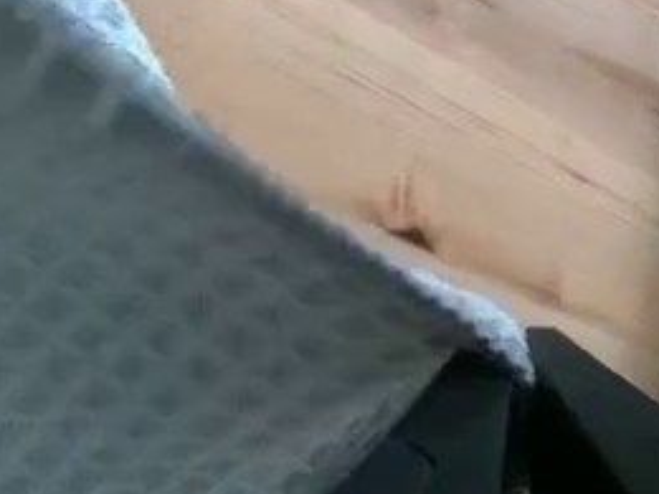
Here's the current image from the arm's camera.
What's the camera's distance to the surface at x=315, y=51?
7.0 inches
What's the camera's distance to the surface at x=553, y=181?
8.1 inches
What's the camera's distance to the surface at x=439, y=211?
7.4 inches
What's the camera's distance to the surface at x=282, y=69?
6.8 inches
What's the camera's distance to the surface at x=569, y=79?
8.2 inches
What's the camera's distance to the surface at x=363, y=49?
7.2 inches
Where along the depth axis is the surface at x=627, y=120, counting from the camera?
8.6 inches
